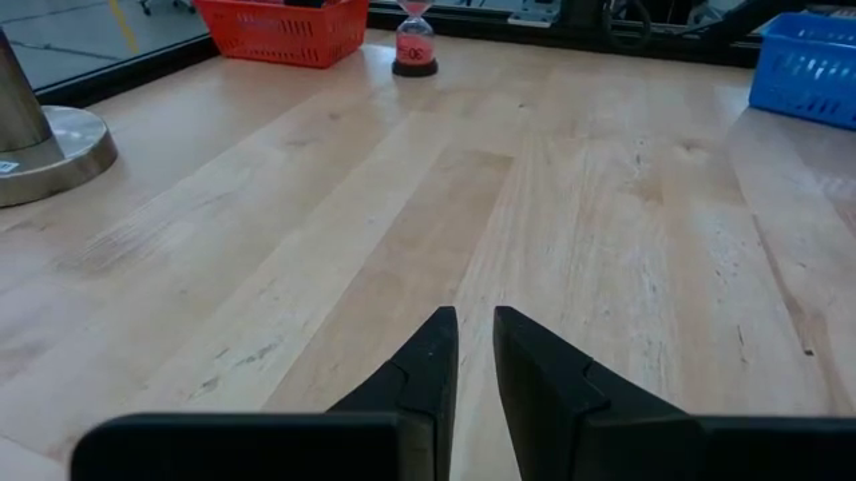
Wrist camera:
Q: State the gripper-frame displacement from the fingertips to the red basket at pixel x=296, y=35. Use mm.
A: left: 142 / up: 104 / forward: 362
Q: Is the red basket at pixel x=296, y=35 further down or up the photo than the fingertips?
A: up
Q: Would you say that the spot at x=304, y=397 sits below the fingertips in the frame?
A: yes
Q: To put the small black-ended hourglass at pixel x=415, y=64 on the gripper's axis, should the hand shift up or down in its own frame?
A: up
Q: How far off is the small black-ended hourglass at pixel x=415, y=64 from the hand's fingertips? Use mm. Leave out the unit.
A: 357
